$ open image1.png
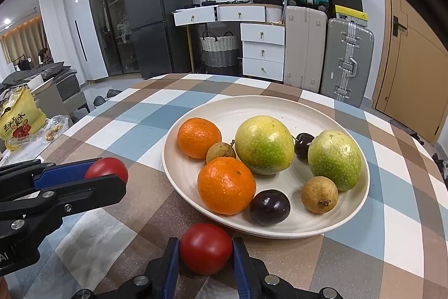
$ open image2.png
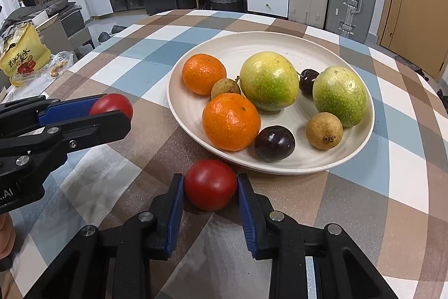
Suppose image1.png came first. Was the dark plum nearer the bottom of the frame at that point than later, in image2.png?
Yes.
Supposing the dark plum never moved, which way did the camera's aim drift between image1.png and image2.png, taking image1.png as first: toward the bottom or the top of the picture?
The bottom.
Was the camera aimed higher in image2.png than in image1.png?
No.
